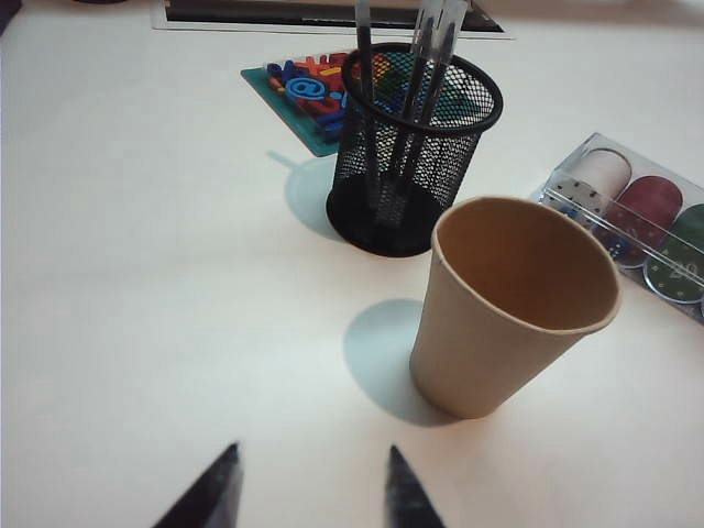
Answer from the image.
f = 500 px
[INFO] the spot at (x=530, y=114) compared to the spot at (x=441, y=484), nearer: spot at (x=441, y=484)
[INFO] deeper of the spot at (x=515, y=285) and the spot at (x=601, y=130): spot at (x=601, y=130)
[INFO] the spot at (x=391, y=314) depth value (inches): 11.3
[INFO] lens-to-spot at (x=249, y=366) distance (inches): 9.9
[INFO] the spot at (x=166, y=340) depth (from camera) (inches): 10.0
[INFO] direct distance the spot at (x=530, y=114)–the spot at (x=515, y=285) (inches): 10.9
